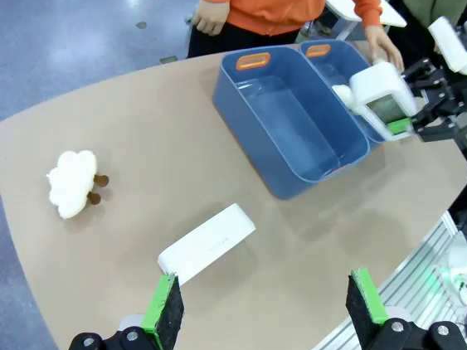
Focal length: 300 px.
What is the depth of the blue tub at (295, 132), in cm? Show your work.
True size ~ 29.6 cm
Opposite edges: (243, 50), (326, 177)
Apparent size = sqrt((326 - 243)**2 + (177 - 50)**2) = 152 px
Distance = focal length * true size / apparent size = 300 * 29.6 / 152 = 58.4 cm
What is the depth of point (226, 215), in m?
0.408
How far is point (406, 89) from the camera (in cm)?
41.3
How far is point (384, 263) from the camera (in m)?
0.575
